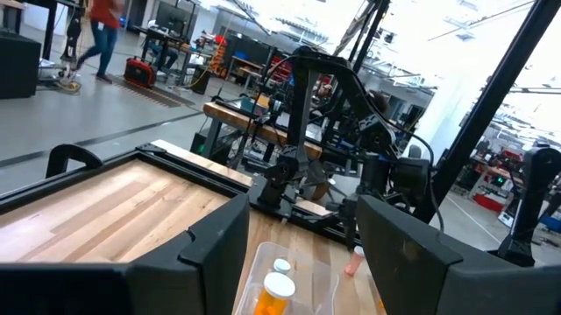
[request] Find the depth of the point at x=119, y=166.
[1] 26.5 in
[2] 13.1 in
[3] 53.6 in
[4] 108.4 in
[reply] [1] 26.5 in
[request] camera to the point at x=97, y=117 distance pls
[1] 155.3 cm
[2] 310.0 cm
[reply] [2] 310.0 cm
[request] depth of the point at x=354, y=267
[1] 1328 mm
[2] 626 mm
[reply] [2] 626 mm
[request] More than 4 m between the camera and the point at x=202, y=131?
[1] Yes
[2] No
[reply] [2] No
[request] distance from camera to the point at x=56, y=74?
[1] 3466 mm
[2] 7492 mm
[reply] [1] 3466 mm
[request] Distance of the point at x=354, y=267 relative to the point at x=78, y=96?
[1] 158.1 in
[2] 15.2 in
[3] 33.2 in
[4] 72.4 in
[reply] [1] 158.1 in
